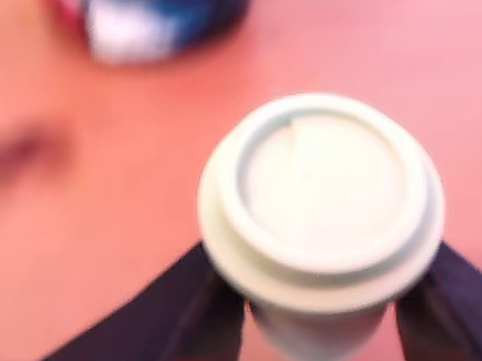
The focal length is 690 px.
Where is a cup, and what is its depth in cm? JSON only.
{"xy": [322, 205], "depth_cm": 9.7}
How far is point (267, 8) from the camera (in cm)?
23.9
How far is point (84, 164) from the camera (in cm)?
18.5
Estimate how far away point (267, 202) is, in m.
0.098
